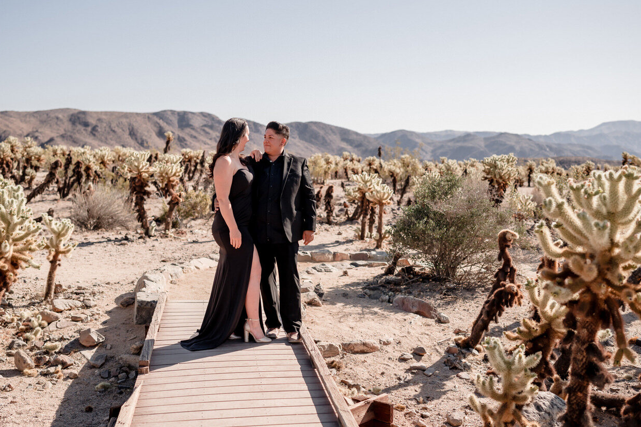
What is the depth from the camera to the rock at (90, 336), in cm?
617.6
